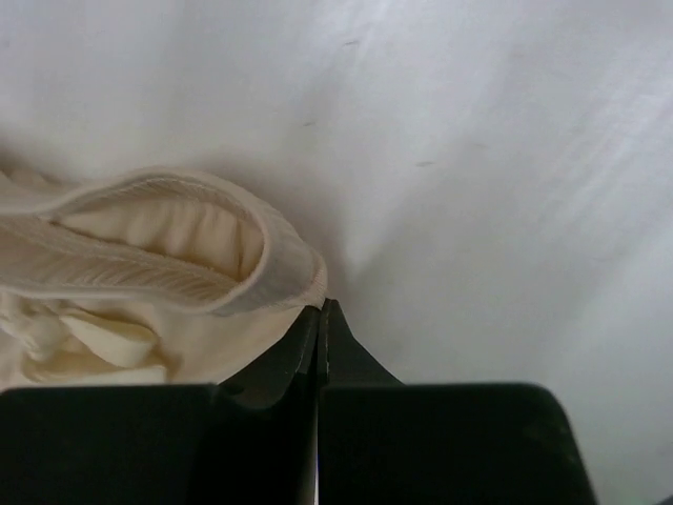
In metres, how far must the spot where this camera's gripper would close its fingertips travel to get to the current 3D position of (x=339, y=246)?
0.024

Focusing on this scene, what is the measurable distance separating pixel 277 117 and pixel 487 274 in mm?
91

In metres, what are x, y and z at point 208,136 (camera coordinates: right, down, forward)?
(-0.047, -0.043, 0.150)

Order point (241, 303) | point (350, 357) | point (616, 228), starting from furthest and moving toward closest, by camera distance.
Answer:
point (241, 303) → point (616, 228) → point (350, 357)

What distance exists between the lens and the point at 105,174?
0.169 metres

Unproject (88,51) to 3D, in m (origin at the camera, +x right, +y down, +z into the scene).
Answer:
(-0.090, -0.074, 0.148)

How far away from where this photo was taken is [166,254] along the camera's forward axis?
0.521ft

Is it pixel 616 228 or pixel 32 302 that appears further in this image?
pixel 32 302

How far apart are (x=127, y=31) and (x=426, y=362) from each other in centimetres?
16.4

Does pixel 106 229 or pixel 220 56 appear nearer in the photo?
pixel 220 56

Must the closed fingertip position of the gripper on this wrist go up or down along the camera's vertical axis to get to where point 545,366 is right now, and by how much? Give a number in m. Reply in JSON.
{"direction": "down", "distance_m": 0.023}

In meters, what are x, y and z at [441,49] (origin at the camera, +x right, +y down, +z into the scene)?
(0.030, -0.060, 0.120)

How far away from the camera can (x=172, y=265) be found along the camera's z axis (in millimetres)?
157

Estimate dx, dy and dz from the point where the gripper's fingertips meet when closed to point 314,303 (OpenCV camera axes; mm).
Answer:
(-4, -2, 4)

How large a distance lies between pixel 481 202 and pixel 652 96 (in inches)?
2.07

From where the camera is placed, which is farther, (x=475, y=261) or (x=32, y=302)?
(x=32, y=302)

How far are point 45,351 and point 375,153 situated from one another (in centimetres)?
15.7

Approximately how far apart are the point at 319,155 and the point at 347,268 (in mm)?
44

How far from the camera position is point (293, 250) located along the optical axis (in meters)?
0.147

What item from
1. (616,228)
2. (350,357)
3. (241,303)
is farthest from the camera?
(241,303)

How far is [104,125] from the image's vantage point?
0.159 m

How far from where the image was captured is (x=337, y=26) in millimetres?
125

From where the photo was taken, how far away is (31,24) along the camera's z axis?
149 millimetres

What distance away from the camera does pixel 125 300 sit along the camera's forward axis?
16.6 centimetres

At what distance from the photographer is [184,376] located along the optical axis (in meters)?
0.171

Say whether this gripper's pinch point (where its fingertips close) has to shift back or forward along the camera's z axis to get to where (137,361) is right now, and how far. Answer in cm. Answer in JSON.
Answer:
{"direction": "forward", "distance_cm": 2.0}
